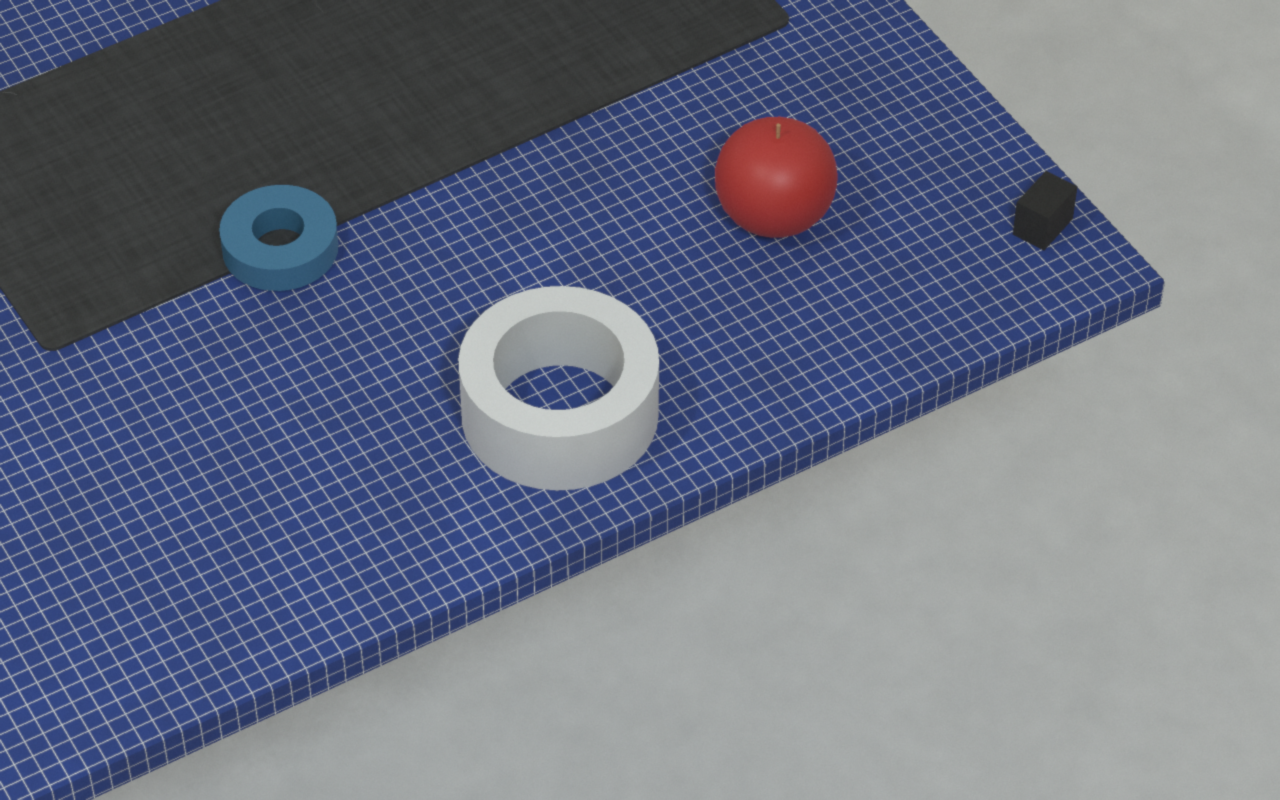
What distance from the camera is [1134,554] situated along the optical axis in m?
2.915

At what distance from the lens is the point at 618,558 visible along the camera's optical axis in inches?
114.59

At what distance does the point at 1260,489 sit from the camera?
9.715 ft

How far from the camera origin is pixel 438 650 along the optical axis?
9.343 feet

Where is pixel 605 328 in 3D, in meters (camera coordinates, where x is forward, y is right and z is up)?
(2.013, -0.020, 0.042)

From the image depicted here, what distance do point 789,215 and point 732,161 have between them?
0.156 feet

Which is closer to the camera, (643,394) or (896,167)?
(643,394)

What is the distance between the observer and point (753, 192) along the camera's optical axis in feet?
6.815

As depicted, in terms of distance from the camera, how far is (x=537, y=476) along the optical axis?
1985mm

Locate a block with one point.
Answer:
[1044,210]

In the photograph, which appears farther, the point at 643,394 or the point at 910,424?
the point at 910,424

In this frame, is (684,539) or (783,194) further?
(684,539)

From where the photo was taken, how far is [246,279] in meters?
2.090

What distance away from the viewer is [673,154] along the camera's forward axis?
217.0 cm

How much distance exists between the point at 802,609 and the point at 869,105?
768mm

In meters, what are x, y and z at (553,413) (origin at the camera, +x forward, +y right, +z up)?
(1.968, -0.049, -0.008)

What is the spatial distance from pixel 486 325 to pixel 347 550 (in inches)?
6.21

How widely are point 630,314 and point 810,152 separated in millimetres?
160
